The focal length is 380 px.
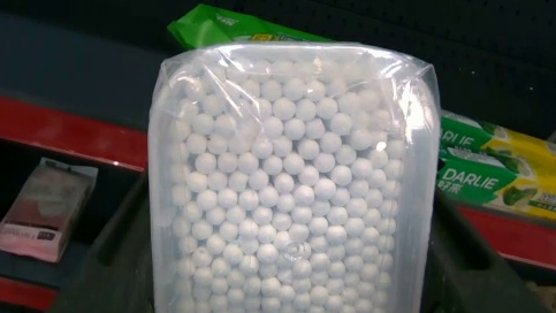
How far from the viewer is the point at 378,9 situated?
22.82 inches

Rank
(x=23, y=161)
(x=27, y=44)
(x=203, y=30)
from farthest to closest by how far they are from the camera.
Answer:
(x=23, y=161), (x=27, y=44), (x=203, y=30)

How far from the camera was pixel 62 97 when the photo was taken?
0.342m

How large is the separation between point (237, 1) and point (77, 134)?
34.6 cm

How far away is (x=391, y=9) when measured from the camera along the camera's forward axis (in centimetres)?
57.9

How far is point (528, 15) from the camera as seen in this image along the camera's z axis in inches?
22.78

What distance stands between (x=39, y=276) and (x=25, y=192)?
0.174 metres

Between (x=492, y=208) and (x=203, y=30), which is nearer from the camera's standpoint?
(x=203, y=30)

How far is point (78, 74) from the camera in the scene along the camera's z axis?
373mm

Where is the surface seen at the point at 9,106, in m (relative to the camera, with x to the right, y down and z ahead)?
(-0.246, -0.046, 0.327)

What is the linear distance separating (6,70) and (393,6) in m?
0.508

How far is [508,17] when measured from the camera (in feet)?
1.907

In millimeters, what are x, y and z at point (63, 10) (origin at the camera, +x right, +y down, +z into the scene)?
(-338, -230, 574)

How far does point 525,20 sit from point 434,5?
13.5cm

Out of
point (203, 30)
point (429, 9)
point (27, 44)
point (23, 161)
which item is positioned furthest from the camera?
point (23, 161)

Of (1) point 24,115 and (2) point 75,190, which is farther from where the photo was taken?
(2) point 75,190

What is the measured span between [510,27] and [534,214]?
31.9 cm

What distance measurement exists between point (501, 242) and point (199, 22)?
36.8 cm

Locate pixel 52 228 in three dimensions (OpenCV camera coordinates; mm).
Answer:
(-415, 132, 656)

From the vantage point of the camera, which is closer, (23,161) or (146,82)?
(146,82)

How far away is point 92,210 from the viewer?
0.738 meters

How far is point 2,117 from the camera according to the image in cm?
32.9

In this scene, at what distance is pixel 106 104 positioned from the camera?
352mm
